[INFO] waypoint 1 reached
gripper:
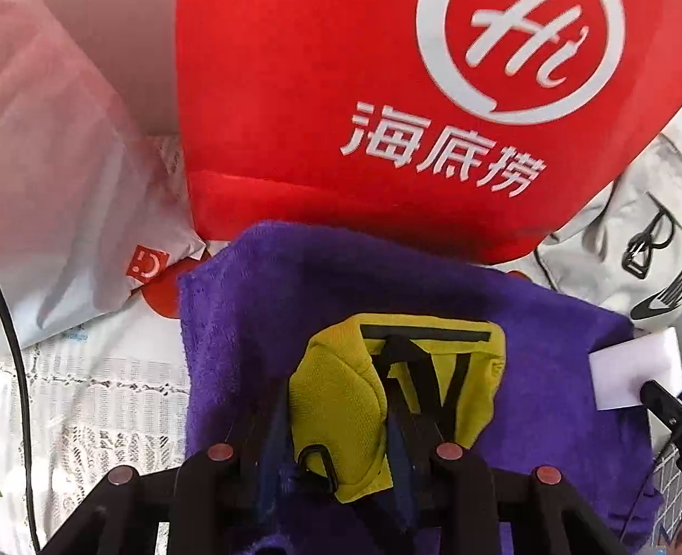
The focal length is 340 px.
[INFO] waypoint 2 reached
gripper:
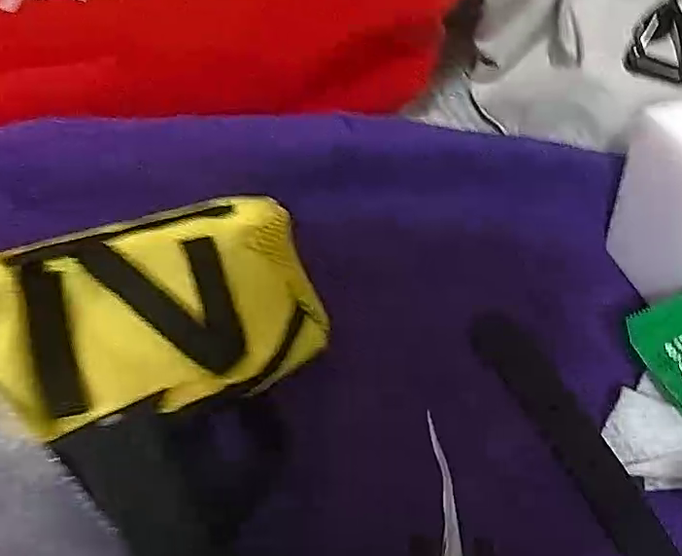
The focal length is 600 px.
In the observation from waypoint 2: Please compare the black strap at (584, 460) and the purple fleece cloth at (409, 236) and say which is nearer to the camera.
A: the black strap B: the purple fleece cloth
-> A
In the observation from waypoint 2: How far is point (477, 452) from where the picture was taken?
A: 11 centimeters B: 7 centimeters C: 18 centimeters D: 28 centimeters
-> C
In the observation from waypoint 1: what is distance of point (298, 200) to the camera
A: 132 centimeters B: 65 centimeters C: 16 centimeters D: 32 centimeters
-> C
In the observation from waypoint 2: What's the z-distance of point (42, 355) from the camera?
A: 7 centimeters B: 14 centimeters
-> B
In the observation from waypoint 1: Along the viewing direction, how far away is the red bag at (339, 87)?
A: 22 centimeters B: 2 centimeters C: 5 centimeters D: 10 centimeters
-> D
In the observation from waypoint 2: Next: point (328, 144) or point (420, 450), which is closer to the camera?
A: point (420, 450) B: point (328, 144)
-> A
